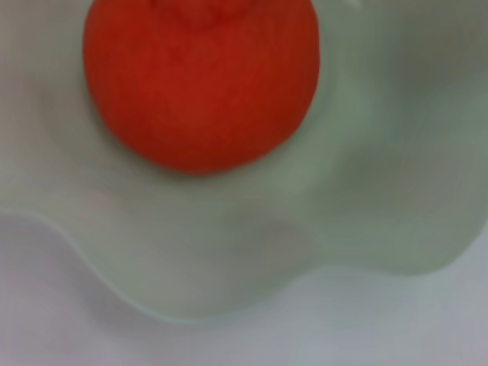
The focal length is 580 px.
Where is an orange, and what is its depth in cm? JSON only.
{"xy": [199, 54], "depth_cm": 16.9}
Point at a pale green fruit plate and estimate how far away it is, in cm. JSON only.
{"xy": [419, 188], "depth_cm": 19.0}
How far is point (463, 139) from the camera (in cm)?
19.7
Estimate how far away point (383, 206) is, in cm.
19.0
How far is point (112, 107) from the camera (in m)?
0.183
